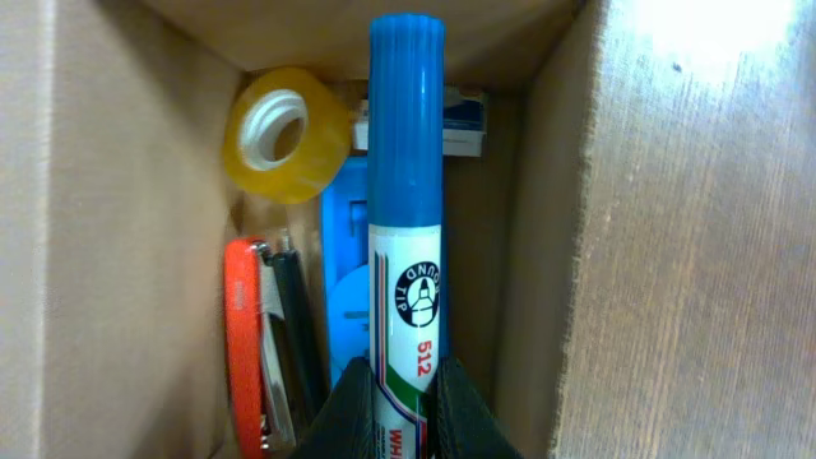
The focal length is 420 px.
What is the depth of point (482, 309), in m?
0.19
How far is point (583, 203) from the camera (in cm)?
9.4
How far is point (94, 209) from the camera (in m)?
0.12
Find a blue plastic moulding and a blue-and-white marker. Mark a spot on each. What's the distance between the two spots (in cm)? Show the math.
Blue plastic moulding: at (344, 209), depth ≈ 17.8 cm
Blue-and-white marker: at (406, 78), depth ≈ 7.6 cm
Difference in the image plane ≈ 3.3 cm
Depth difference = 17.8 − 7.6 = 10.2 cm
Straight-line distance = √(difference in the image plane² + depth difference²) = √(3.3² + 10.2²) = 10.7 cm
